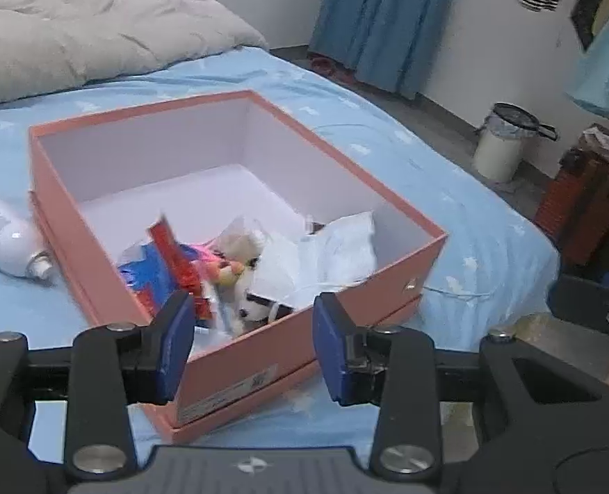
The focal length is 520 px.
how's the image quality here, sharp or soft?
It's a bit soft and grainy, but the main objects are still recognizable.
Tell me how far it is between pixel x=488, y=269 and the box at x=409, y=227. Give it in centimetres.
A straight line from pixel x=488, y=269 to the box at x=409, y=227 would be 21.6 cm long.
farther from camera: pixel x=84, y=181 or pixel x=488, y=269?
Of the two, pixel x=84, y=181 and pixel x=488, y=269, the farther is pixel x=488, y=269.
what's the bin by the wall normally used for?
holding trash
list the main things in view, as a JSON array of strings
["pink box", "plush toy", "red and blue packets", "white crumpled item", "white bottle", "bed", "blanket", "trash bin", "blue curtain", "gripper"]
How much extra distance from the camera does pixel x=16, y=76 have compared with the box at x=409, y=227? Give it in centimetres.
Compared with the box at x=409, y=227, pixel x=16, y=76 is farther from the lens by 12.8 cm.
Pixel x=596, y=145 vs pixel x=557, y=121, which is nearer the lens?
Of the two, pixel x=596, y=145 and pixel x=557, y=121, the one nearest the camera is pixel x=596, y=145.
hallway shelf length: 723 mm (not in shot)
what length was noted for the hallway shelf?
The hallway shelf is noted as 723 mm long.
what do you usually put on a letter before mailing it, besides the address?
a postage stamp
